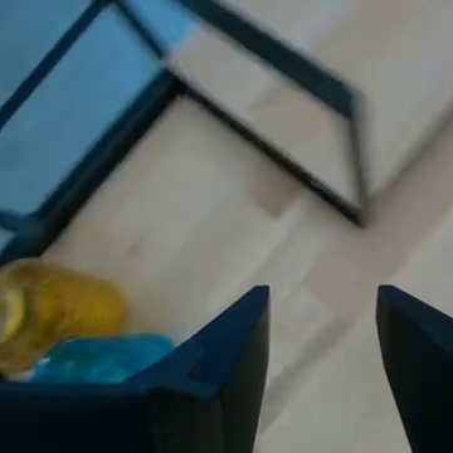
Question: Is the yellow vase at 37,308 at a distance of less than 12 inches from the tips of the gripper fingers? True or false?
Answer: true

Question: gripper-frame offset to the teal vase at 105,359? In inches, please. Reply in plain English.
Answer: Measured from the fingertips in the gripper's own frame, the teal vase at 105,359 lies 4.5 inches to the left, 3.7 inches down and 3.8 inches forward.

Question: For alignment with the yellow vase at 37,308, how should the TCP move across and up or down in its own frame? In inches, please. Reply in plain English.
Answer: It's 6.3 inches to the left and 2.9 inches down in the gripper's frame.

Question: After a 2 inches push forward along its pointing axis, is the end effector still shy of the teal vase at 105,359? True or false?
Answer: true

